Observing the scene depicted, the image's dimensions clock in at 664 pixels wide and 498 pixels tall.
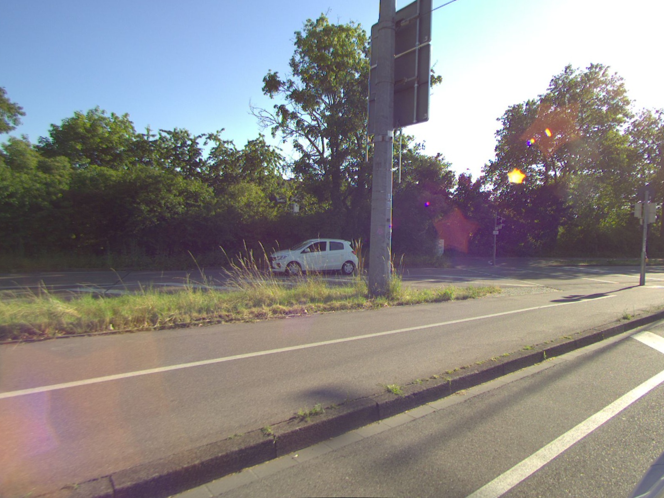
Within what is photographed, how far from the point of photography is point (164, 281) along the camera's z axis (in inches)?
553

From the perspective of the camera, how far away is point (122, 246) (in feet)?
62.2

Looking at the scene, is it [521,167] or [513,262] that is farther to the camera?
[521,167]

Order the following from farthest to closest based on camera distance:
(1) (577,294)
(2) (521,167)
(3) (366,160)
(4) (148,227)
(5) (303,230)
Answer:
1. (2) (521,167)
2. (5) (303,230)
3. (4) (148,227)
4. (1) (577,294)
5. (3) (366,160)

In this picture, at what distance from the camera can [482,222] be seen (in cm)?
3298

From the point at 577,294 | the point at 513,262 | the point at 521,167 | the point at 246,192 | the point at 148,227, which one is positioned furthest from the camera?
the point at 521,167

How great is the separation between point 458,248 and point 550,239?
410 inches

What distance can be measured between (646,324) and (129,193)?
64.3 ft

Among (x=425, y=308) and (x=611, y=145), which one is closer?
(x=425, y=308)

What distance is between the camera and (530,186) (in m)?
36.5

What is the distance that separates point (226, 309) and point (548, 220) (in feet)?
115

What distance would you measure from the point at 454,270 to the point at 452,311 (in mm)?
12306

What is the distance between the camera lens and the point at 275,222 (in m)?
23.3

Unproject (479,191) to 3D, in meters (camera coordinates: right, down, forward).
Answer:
(13.31, -4.99, 36.63)

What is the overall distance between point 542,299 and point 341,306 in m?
5.38

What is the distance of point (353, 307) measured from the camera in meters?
8.01

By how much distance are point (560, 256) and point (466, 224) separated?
332 inches

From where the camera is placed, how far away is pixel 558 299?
10.0 m

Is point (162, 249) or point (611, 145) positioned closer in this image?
point (162, 249)

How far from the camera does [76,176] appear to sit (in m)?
21.6

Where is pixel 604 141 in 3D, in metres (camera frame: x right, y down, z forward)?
(20.45, -7.77, 30.09)

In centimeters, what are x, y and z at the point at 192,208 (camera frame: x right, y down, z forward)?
(-664, -189, 1995)

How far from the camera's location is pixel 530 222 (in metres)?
35.3
